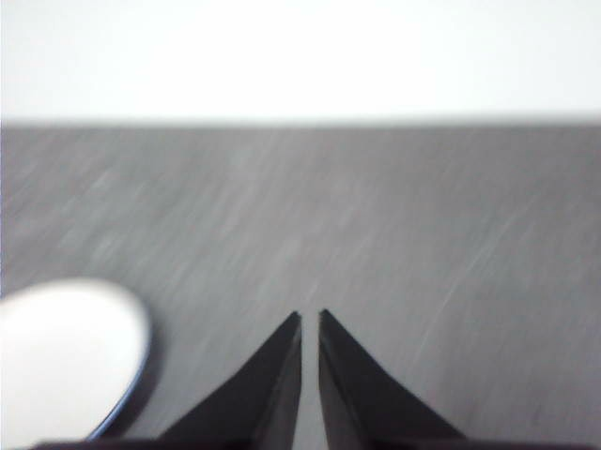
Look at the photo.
- What's the depth to the white plate at pixel x=67, y=360? Report lengths in centimeters.
- Looks like 41.7 centimetres.
- From the camera, how far is the point at x=208, y=277? Report lengths in centimeters.
- I'd say 51.0 centimetres.
- Give me the range from the camera to the point at x=383, y=217. Report lengths in centimeters.
- Depth: 58.5 centimetres.
- How far from the camera would you say the point at x=55, y=29 is? Report lengths in centimeters.
- Close to 74.9 centimetres.
- Depth of the point at x=246, y=329 from the viewer? Report lengths in centimeters.
- About 44.7 centimetres from the camera.
- Would you say the point at x=495, y=75 sits under 31 centimetres away from the camera? Write 1 for yes and 0 for no.
- 0
- Depth order question: does the point at x=343, y=148 come after the point at x=554, y=234 going away from the camera? Write 1 for yes and 0 for no.
- 1
- Distance, the point at x=343, y=148 to the point at x=208, y=277? Report lengths in centimeters.
- It comes to 34.8 centimetres.
